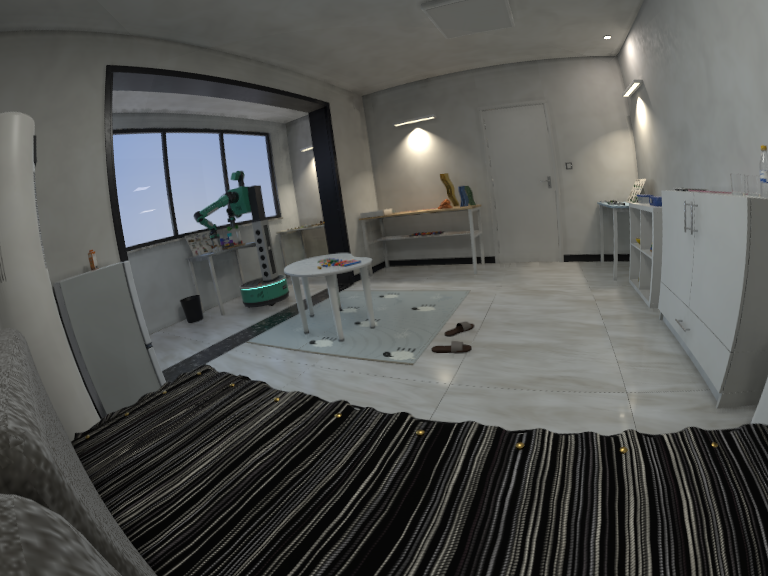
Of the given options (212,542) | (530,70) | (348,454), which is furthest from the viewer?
(530,70)

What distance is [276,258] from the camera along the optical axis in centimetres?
501.7

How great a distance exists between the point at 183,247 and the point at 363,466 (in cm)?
390.8

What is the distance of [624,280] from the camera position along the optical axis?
272.0cm

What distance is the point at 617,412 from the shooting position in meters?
1.116

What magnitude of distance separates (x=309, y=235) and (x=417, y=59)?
10.786ft

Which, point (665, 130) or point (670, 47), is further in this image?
point (665, 130)

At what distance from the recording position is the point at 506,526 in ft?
1.348

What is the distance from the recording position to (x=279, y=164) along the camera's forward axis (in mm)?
4994

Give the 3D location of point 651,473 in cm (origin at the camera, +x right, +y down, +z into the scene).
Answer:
(48.4, 33.6, 39.8)

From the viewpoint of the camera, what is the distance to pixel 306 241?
5518 millimetres

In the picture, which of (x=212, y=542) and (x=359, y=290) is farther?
(x=359, y=290)

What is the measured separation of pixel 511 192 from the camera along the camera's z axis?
12.609ft

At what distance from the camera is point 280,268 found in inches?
200.69

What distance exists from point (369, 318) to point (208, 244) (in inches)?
98.65

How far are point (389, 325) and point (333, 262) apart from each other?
2.160ft

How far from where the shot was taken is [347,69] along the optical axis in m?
3.273

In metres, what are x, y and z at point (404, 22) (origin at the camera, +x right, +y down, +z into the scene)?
(0.183, -2.367, 2.312)

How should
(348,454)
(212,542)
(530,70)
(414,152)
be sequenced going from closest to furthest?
(212,542), (348,454), (530,70), (414,152)

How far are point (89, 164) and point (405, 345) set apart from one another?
2428 mm

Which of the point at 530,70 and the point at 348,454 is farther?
the point at 530,70

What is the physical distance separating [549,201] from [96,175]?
4.443 m

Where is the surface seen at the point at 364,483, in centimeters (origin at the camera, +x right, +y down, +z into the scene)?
(-3.7, 36.9, 55.5)
